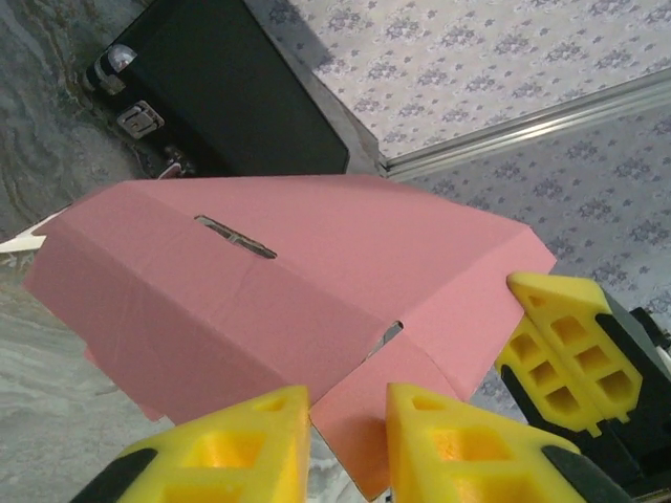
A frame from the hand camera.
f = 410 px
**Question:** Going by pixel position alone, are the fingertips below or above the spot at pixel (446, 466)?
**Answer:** Above.

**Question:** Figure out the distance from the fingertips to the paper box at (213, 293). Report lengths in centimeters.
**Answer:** 5.8 cm.

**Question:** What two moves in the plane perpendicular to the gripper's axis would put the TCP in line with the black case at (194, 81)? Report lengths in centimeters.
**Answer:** 14.1 cm to the left / 5.1 cm up.

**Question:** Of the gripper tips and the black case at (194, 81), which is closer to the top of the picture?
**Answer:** The black case at (194, 81).

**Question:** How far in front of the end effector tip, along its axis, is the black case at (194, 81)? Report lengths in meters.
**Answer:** 0.340 m.

